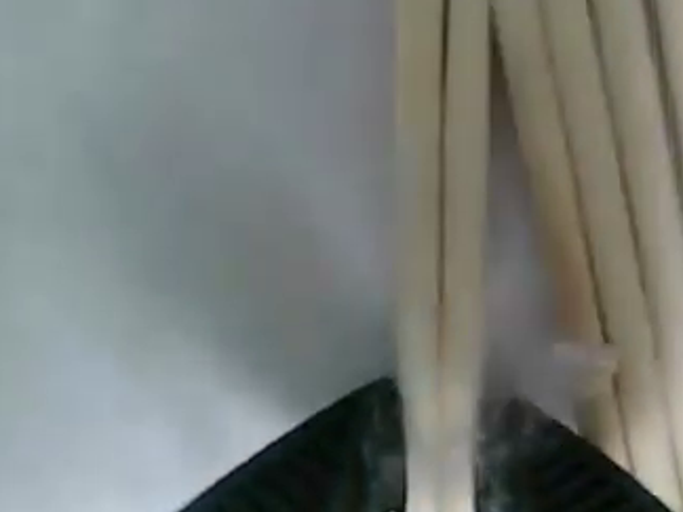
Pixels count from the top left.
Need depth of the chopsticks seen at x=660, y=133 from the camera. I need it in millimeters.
around 120 mm
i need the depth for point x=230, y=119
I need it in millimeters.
around 122 mm
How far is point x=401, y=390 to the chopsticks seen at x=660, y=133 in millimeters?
around 48 mm
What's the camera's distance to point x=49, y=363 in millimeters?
around 131 mm
